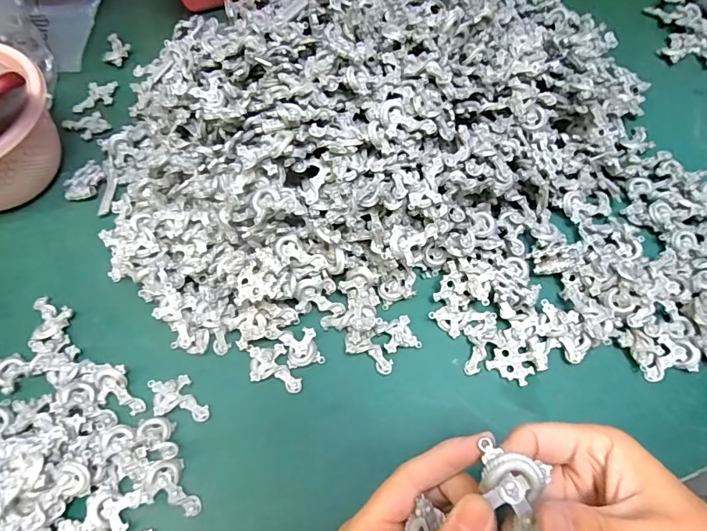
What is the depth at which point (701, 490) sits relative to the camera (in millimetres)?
705

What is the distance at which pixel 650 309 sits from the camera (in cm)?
35.6

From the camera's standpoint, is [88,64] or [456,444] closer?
[456,444]

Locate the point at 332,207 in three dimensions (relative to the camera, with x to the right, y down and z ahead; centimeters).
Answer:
(-1.6, -4.4, 34.4)

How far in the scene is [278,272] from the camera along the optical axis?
34.5cm

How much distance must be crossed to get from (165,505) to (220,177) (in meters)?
0.24

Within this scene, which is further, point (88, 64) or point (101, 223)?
point (88, 64)

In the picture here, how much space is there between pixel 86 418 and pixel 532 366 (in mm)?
332

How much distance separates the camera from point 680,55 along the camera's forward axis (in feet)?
1.69

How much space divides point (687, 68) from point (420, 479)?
0.56 metres

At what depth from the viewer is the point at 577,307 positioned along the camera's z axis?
0.36 meters

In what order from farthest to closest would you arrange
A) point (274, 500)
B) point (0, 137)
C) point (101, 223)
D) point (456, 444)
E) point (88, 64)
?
point (88, 64) → point (101, 223) → point (0, 137) → point (274, 500) → point (456, 444)

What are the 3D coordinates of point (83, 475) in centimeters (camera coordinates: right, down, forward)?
(-17.7, 13.7, 29.8)

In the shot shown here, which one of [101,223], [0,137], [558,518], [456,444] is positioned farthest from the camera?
[101,223]

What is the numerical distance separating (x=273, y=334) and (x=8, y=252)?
0.830 ft

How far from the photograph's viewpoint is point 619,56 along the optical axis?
0.52m

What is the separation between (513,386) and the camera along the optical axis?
349 millimetres

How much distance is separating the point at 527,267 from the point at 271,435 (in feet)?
0.81

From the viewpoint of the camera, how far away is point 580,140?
0.44 m

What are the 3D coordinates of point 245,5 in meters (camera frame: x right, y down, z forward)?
(-0.125, -0.302, 0.529)

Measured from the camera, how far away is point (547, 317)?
363 mm

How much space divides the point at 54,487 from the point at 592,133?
0.52 meters

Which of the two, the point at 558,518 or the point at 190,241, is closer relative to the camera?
the point at 558,518
